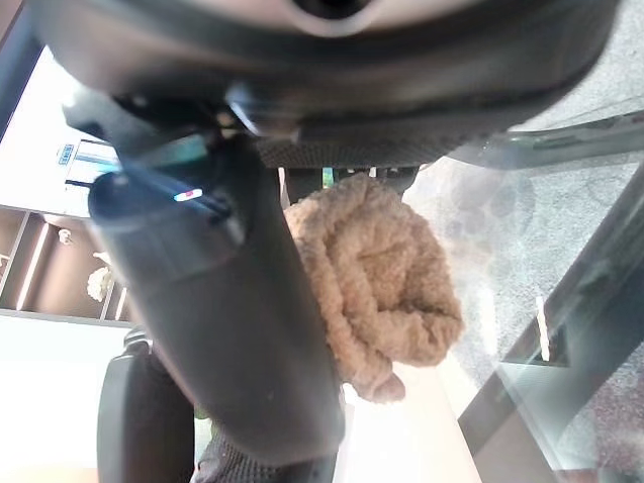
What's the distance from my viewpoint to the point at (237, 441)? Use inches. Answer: approximately 3.4 inches
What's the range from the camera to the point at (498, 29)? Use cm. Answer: approximately 4.4 centimeters
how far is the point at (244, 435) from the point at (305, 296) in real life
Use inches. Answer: approximately 1.8 inches
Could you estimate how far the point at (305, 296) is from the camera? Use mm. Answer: approximately 75 millimeters
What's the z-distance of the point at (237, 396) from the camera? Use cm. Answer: approximately 7.6 centimeters
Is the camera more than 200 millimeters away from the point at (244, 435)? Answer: no
